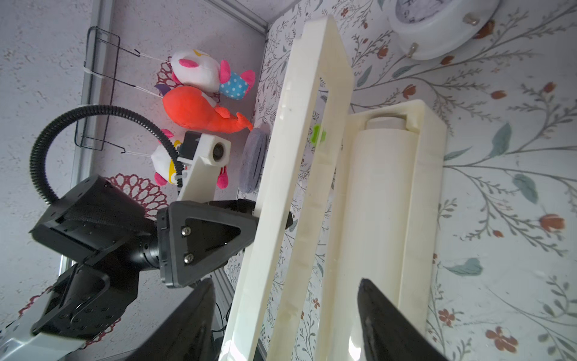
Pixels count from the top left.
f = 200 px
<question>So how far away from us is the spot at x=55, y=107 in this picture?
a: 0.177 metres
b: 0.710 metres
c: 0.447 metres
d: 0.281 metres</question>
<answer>c</answer>
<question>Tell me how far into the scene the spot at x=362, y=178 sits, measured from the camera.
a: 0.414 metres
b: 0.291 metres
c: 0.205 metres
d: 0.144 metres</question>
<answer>c</answer>
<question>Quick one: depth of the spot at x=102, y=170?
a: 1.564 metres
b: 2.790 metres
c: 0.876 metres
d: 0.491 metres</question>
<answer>d</answer>
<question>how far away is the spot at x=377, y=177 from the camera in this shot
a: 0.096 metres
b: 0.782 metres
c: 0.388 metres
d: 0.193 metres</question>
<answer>d</answer>
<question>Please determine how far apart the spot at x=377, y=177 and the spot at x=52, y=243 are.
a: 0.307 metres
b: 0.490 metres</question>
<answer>a</answer>
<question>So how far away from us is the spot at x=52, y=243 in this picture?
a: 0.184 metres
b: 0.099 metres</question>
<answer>a</answer>
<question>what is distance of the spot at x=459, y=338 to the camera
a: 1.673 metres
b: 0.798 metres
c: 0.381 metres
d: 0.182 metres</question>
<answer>d</answer>
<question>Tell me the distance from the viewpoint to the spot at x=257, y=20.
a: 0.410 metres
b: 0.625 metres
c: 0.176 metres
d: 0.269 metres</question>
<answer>b</answer>
